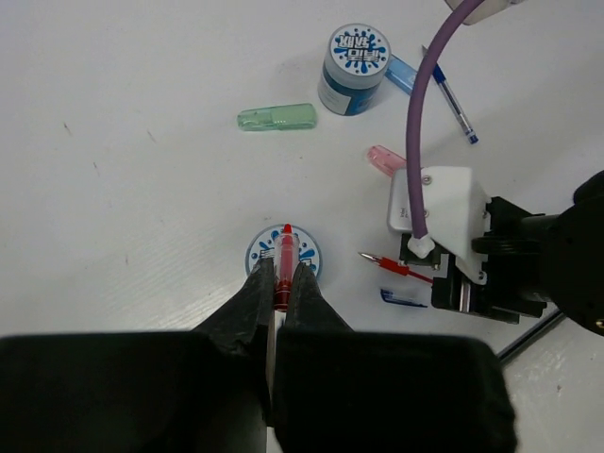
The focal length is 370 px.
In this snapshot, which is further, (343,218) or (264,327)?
(343,218)

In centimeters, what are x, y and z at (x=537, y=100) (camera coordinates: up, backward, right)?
(15.9, -45.0, 28.9)

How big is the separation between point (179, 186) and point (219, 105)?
0.102 m

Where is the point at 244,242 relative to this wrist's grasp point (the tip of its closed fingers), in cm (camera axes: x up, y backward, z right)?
(0.4, -22.4, -5.1)

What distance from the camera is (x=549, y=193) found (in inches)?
16.57

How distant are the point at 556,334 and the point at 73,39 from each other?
61.2cm

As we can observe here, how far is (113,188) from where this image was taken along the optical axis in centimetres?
37.4

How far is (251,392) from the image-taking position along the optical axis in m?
0.062

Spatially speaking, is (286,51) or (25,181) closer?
(25,181)

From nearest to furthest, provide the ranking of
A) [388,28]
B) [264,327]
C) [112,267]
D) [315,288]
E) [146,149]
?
1. [264,327]
2. [315,288]
3. [112,267]
4. [146,149]
5. [388,28]

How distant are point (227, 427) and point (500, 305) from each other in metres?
0.227

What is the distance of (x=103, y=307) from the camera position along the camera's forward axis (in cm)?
34.5

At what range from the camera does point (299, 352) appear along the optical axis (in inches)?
1.46

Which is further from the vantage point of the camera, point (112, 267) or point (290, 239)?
point (112, 267)

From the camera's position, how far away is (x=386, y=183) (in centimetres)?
40.4

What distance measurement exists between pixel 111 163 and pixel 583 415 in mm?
538

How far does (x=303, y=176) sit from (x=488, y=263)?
0.702ft

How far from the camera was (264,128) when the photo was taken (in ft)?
1.317

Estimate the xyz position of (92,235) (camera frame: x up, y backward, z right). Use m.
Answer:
(-0.006, -0.360, -0.205)

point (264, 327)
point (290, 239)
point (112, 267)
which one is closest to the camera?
point (264, 327)

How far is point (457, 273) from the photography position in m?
0.240

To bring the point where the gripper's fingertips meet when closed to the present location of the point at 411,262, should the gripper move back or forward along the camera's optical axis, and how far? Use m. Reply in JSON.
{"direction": "forward", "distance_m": 0.074}

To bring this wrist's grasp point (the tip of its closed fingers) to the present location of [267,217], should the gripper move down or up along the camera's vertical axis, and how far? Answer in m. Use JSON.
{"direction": "up", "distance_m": 0.029}

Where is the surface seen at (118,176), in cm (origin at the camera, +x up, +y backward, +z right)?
(5.4, -37.7, -18.8)

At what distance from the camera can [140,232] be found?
365 mm

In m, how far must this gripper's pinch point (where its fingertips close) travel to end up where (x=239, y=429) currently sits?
0.087

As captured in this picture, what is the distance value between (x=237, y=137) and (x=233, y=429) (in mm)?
368
